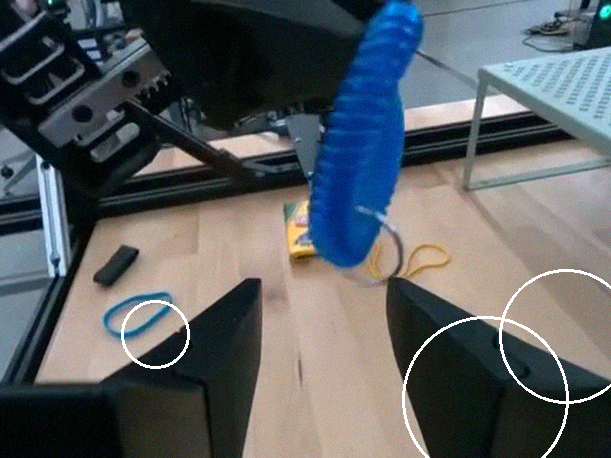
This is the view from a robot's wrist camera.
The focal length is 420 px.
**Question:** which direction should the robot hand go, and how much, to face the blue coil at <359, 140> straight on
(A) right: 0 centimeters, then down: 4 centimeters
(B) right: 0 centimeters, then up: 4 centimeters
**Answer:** (B) right: 0 centimeters, then up: 4 centimeters

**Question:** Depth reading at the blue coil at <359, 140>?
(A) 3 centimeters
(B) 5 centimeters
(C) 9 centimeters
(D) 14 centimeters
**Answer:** (C) 9 centimeters

